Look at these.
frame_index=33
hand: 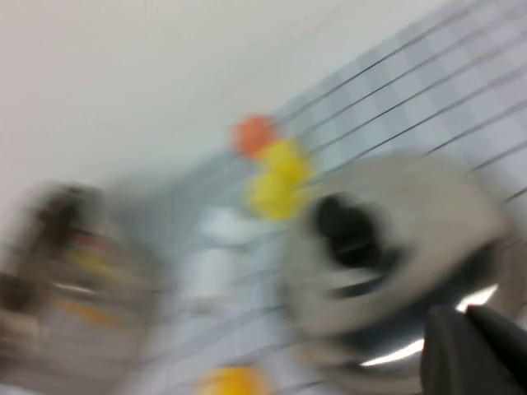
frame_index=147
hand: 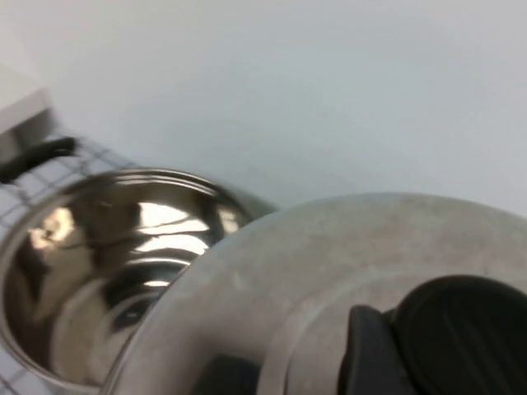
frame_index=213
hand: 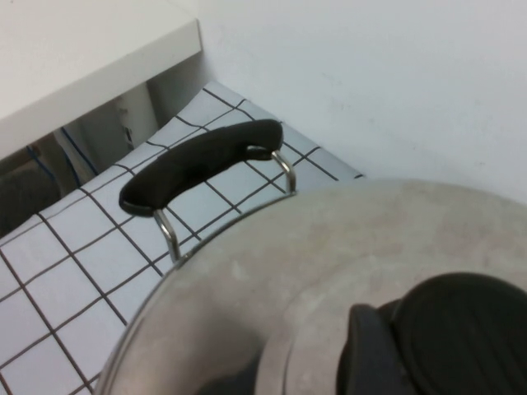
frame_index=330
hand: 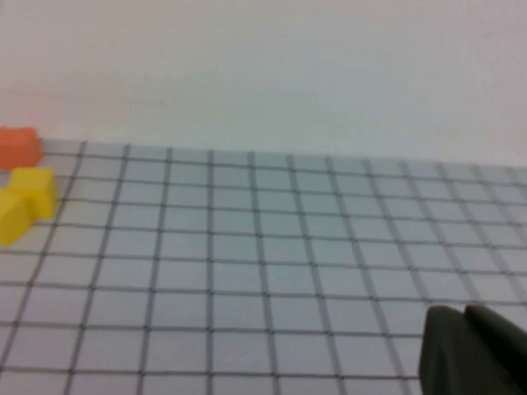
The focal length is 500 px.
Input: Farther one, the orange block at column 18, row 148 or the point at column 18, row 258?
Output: The orange block at column 18, row 148.
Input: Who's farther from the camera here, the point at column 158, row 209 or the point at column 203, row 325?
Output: The point at column 158, row 209.
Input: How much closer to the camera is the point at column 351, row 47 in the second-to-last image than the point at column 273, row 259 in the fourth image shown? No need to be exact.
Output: 114 mm.
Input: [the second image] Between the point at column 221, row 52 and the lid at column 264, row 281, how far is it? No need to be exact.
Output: About 339 mm.
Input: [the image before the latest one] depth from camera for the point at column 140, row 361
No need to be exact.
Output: About 187 mm.
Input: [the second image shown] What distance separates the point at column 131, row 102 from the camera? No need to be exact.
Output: About 615 mm.
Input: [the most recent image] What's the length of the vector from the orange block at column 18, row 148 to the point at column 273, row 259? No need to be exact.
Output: About 292 mm.
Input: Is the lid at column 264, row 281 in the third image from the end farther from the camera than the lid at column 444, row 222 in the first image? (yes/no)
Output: No.
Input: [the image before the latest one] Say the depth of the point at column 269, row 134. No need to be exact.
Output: About 246 mm.
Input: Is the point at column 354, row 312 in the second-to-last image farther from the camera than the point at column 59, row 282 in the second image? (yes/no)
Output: No.
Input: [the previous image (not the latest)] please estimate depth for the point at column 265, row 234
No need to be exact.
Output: About 207 mm.
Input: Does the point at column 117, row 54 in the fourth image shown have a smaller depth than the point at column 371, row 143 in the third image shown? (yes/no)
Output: No.
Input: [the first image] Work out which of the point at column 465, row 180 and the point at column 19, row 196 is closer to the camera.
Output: The point at column 465, row 180.
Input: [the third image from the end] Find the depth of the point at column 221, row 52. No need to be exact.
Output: About 485 mm.
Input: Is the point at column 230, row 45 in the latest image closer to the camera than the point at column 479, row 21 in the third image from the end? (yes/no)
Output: No.
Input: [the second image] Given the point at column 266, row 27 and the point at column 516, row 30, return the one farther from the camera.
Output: The point at column 266, row 27.
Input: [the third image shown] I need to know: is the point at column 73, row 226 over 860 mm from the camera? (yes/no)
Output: No.
